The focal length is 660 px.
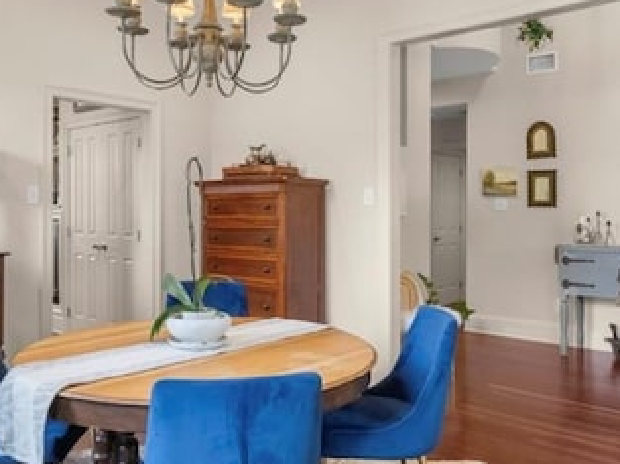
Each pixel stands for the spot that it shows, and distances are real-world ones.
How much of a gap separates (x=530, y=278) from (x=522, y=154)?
1.24 m

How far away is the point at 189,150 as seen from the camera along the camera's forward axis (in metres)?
5.43

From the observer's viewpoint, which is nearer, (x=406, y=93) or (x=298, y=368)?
(x=298, y=368)

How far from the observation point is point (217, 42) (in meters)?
2.62

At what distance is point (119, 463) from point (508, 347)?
4811mm

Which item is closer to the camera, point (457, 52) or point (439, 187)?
point (457, 52)

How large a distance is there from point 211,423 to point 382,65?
3493mm

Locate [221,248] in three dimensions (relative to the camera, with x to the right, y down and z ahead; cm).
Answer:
(-65, 13, 479)

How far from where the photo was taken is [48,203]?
4473mm

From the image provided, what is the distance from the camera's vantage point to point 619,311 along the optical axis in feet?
19.9

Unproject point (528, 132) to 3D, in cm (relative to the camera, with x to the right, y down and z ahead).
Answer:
(214, -97, 677)

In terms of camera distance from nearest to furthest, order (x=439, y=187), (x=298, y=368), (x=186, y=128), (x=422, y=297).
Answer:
(x=298, y=368), (x=422, y=297), (x=186, y=128), (x=439, y=187)

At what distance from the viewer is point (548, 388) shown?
470 centimetres

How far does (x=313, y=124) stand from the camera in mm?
4932

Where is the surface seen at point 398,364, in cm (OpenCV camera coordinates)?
(36, 55, 273)

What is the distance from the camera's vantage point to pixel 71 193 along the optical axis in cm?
620

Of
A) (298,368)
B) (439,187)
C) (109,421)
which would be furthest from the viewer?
(439,187)

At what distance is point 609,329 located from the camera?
6112 mm

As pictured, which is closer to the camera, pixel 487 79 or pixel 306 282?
pixel 306 282

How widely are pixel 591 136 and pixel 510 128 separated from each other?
0.83 metres

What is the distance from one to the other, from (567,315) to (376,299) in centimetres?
237

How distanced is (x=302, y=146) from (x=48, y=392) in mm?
3458

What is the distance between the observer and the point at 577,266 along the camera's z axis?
590cm
